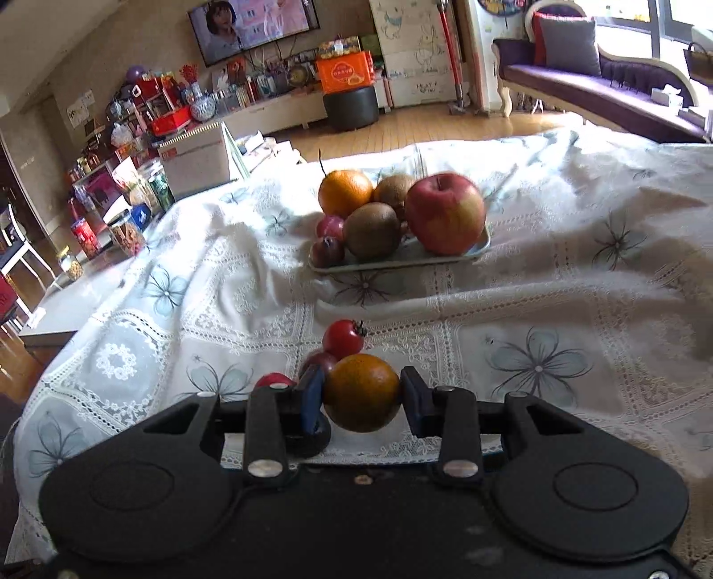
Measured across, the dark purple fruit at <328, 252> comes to 0.035m.
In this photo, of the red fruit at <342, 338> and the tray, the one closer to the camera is the red fruit.
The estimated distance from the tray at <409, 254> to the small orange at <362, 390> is 0.231m.
